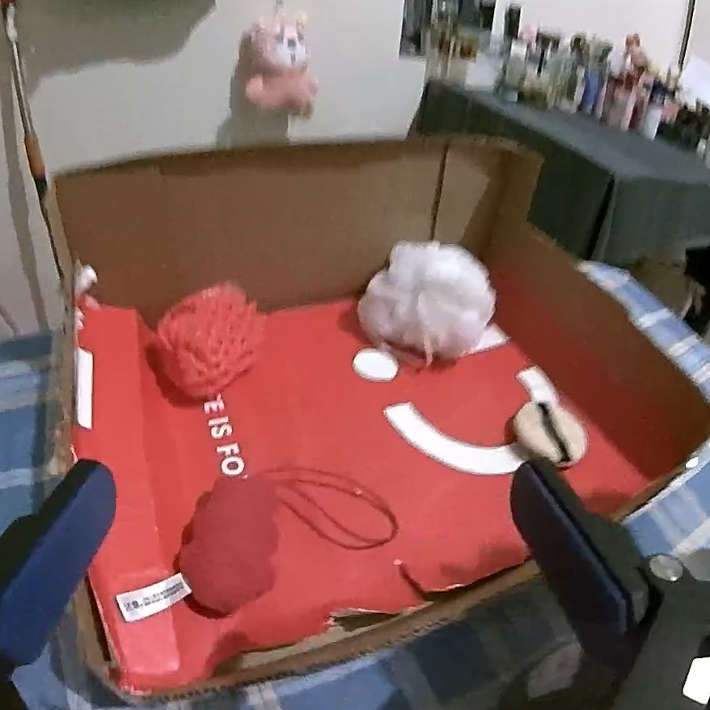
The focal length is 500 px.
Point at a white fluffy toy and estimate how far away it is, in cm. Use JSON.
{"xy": [429, 304], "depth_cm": 34.3}
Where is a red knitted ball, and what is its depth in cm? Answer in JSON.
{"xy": [209, 336], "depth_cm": 30.6}
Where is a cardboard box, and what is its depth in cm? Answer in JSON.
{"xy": [294, 224], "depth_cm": 35.4}
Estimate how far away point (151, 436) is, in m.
0.278
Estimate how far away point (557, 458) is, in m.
0.275
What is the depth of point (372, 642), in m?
0.168
